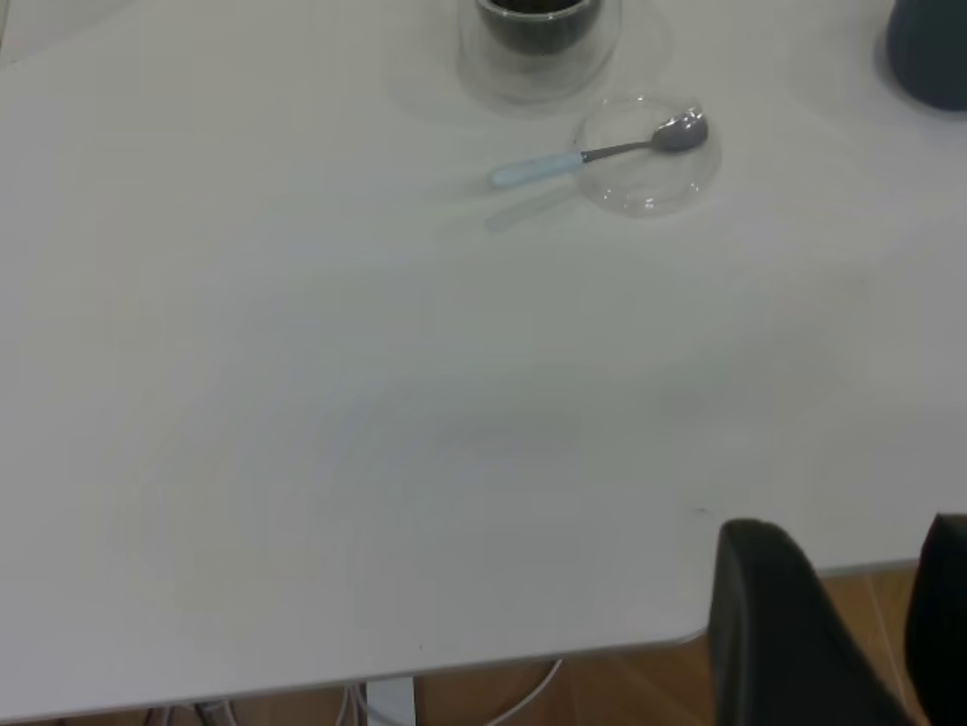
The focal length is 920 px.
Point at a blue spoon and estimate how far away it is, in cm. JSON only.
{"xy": [532, 170], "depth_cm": 56.2}
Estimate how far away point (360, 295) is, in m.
0.535
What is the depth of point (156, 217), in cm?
57.2
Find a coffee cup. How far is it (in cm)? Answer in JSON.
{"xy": [540, 38], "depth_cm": 54.0}
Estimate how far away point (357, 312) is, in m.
0.531
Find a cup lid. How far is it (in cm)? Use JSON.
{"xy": [650, 164], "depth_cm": 55.7}
